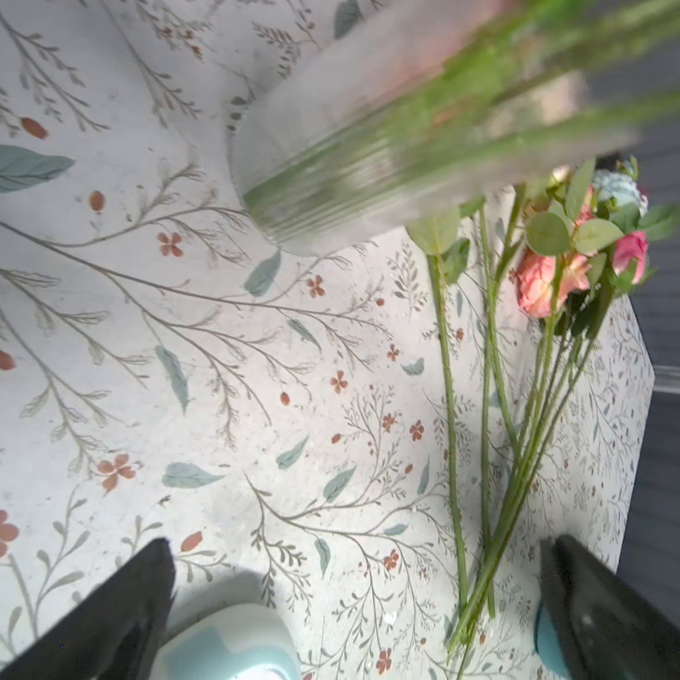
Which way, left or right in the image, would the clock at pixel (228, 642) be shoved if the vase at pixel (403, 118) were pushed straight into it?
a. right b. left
b
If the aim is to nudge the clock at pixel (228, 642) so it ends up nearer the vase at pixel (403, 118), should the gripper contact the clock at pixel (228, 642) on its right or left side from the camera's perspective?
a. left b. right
a
